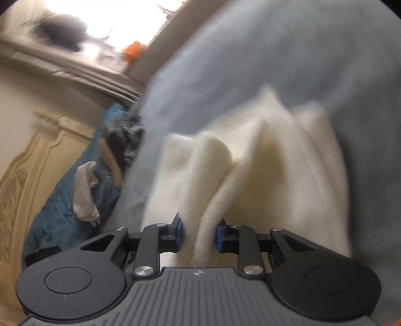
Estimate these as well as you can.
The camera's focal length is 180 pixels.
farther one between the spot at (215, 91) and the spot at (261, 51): the spot at (215, 91)
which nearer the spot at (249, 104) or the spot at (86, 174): the spot at (249, 104)
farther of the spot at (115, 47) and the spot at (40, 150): the spot at (115, 47)
